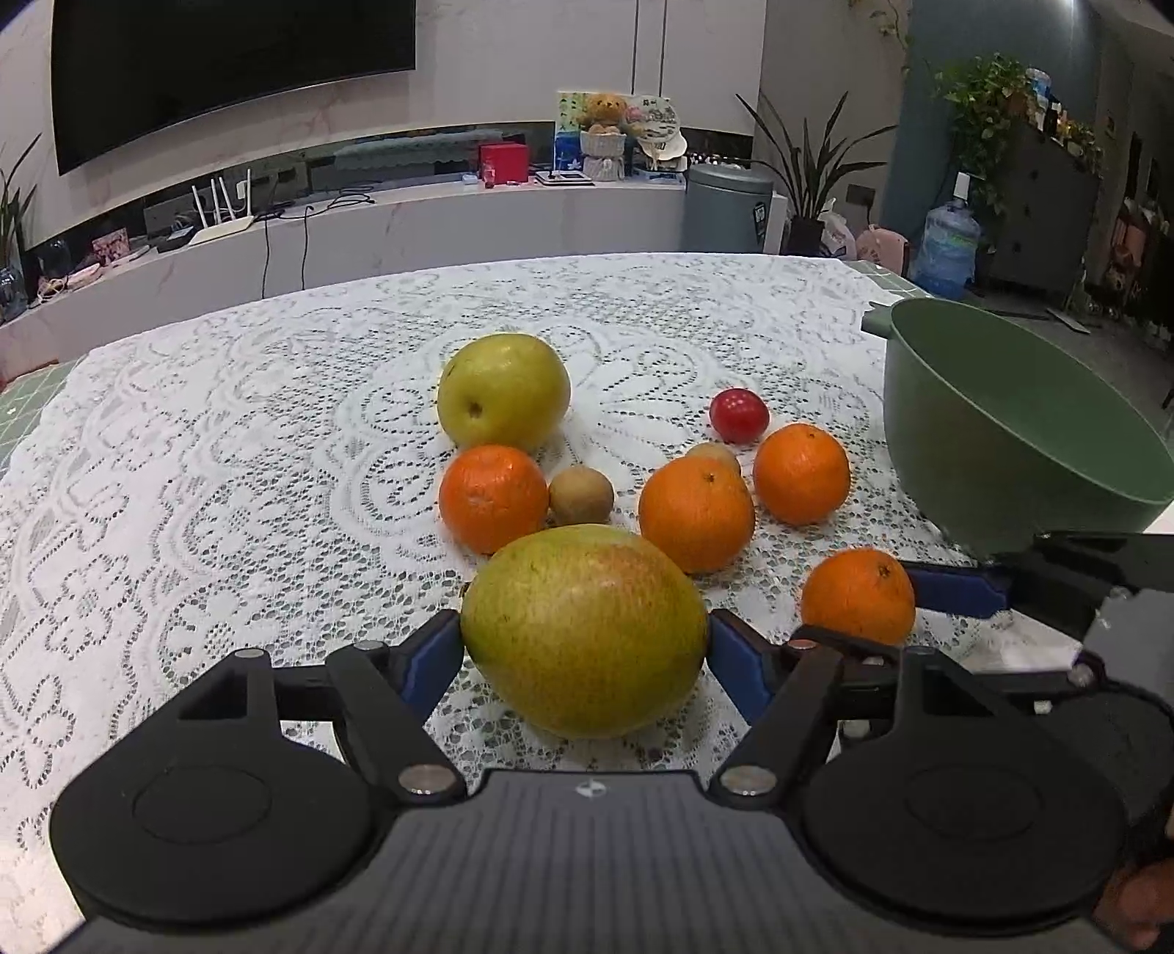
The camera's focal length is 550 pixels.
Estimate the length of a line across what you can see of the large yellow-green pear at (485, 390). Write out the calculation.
Real size ≈ 6.0 cm
Endpoints: (439, 388), (570, 394)
Size in the image = sqrt((570 - 439)^2 + (394 - 388)^2) = 131 px
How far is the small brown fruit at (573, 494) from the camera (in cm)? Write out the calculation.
Real size ≈ 2.6 cm
Endpoints: (549, 496), (613, 493)
Size in the image = sqrt((613 - 549)^2 + (496 - 493)^2) = 64 px
Depth = focal length * real size / size in the image = 550 * 2.6 / 64 = 22.3 cm
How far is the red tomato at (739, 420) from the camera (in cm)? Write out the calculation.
Real size ≈ 2.9 cm
Endpoints: (739, 388), (739, 443)
Size in the image = 443 - 388 = 55 px
Depth = focal length * real size / size in the image = 550 * 2.9 / 55 = 29.0 cm
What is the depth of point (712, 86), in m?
1.481
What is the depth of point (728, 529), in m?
0.196
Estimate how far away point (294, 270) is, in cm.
125.7
